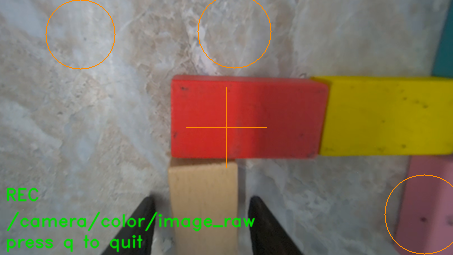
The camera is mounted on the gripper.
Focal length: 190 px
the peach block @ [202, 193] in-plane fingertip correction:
1mm to the left and 19mm up
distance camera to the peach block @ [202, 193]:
80mm
